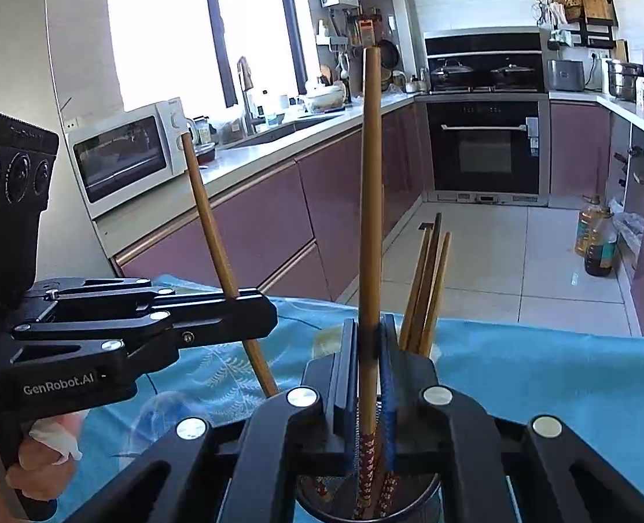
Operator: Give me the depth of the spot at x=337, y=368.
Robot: 0.10 m
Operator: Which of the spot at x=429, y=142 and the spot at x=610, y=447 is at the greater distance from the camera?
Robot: The spot at x=429, y=142
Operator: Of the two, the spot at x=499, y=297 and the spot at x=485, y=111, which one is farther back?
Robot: The spot at x=485, y=111
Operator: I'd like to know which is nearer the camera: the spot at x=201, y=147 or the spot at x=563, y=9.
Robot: The spot at x=201, y=147
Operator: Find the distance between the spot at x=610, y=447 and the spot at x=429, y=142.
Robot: 2.34 m
